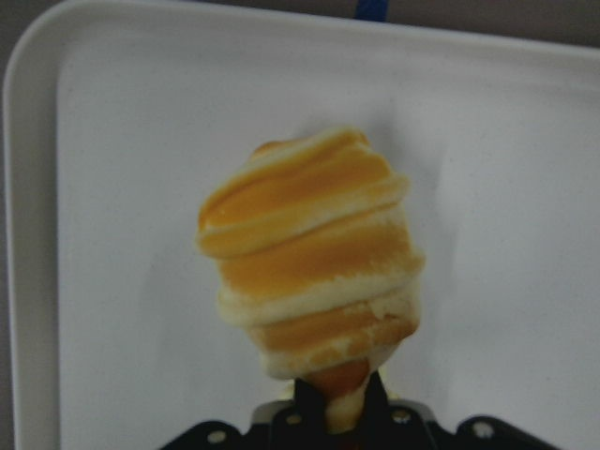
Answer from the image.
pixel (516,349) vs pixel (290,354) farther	pixel (516,349)
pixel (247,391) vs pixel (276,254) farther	pixel (247,391)
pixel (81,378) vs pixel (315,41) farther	pixel (81,378)
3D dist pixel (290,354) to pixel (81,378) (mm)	99
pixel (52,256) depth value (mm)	155
